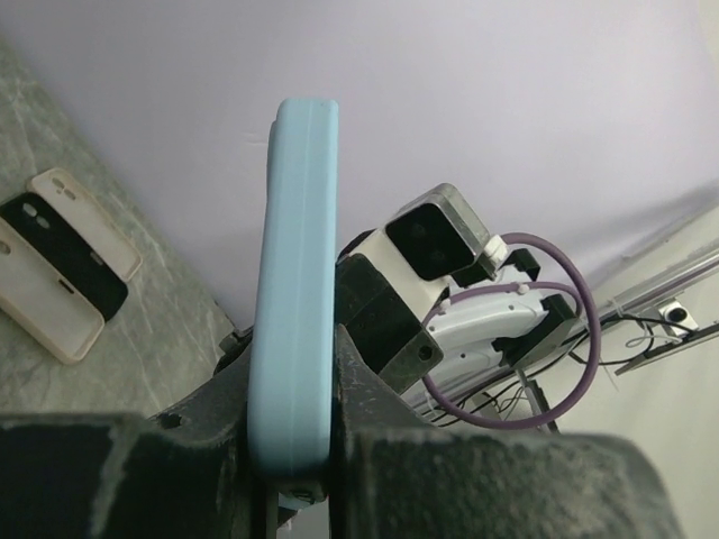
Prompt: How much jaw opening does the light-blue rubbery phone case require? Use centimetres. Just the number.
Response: 1.3

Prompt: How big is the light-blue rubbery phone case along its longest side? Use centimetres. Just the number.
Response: 7.1

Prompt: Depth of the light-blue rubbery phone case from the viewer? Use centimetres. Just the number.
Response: 8.0

